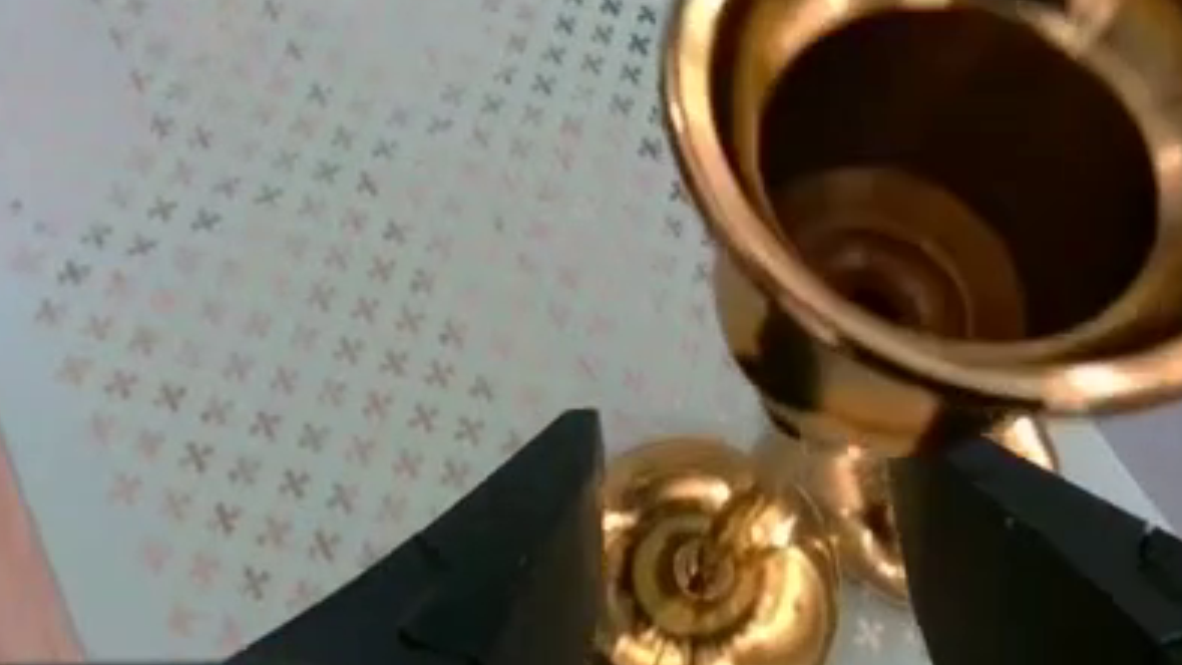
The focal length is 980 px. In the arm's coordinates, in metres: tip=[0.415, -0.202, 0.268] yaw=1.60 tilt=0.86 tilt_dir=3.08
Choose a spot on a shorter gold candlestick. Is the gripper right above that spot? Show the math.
Shorter gold candlestick: at (705, 615)
Going straight down, the gripper lands at: (772, 469)
Gap right in the picture ≈ 0.006 m, ignoring height (the point only appears left of the landing spot because of the viewpoint)
Gap up in the picture ≈ 0.006 m, ignoring height (the point only appears below the landing spot because of the viewpoint)
Picture right, in the arm's axes = (cos(yaw), sin(yaw)) = (cos(1.60), sin(1.60)) = (-0.029, 1.000)
Picture up, in the arm's axes = (-sin(yaw), cos(yaw)) = (-1.000, -0.029)
Move = gap right × picture right + gap up × picture up = 0.006 × (-0.029, 1.000) + 0.006 × (-1.000, -0.029) = (-0.006, 0.006) m
New position = tip + move = (0.415, -0.202) + (-0.006, 0.006) = (0.409, -0.196) m
Distance to move = √((-0.006)² + 0.006²) = 0.008 m
Lined up (within 0.02 m)? 0.008 < 0.02, so yes
